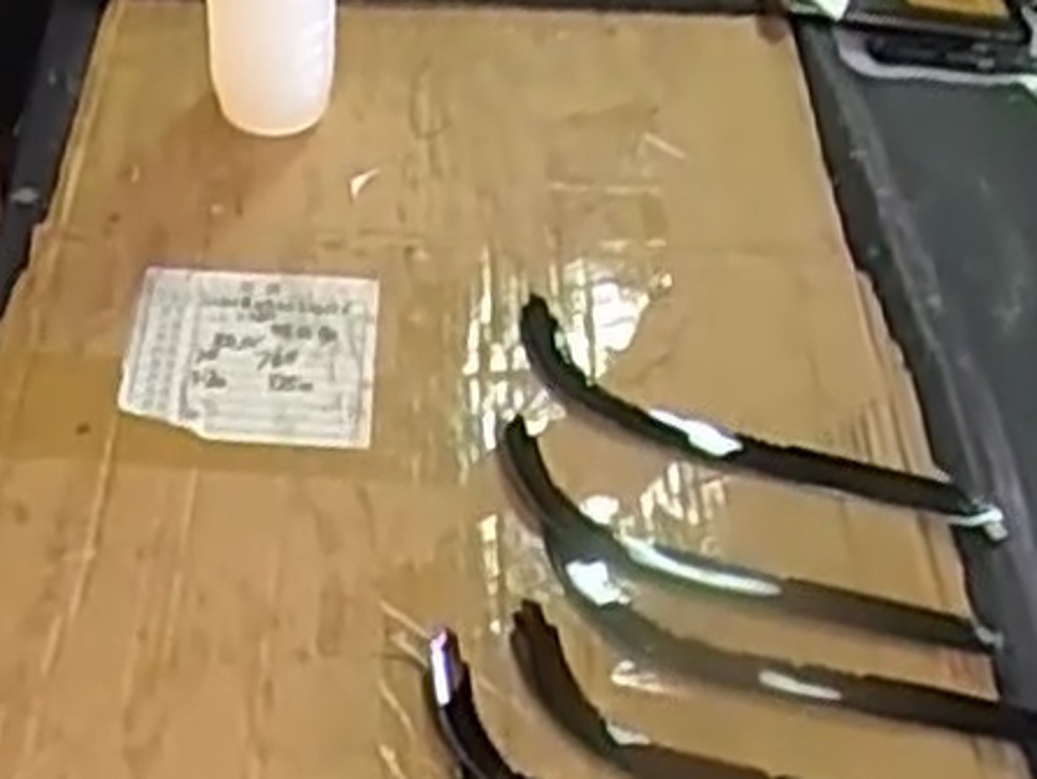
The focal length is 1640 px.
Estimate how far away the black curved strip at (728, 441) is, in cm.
70.3
